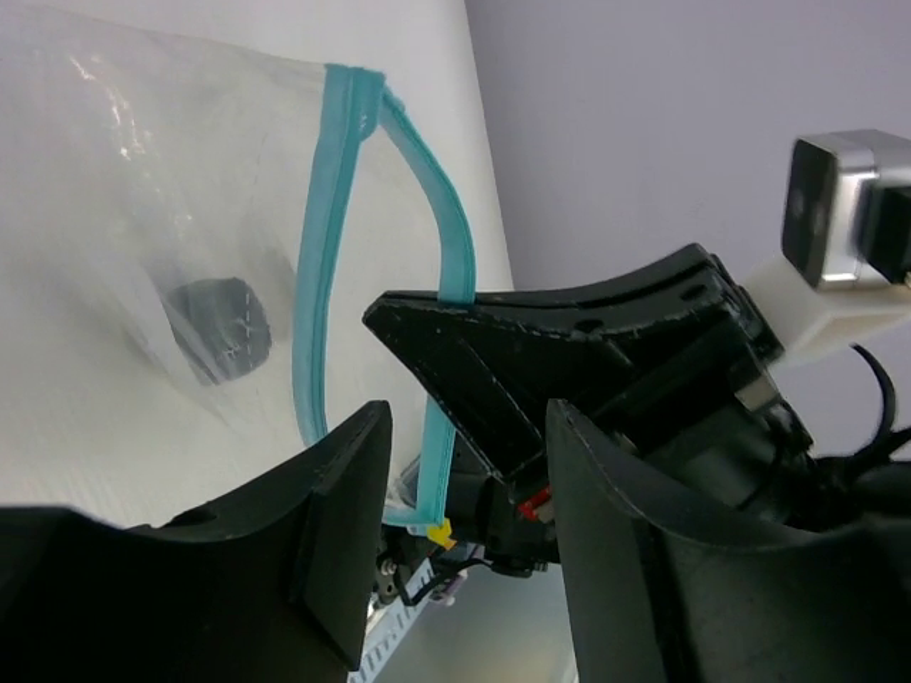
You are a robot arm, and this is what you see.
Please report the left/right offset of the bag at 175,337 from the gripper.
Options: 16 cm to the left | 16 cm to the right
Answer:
16 cm to the left
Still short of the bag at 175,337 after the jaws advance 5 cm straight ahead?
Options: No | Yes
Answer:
Yes
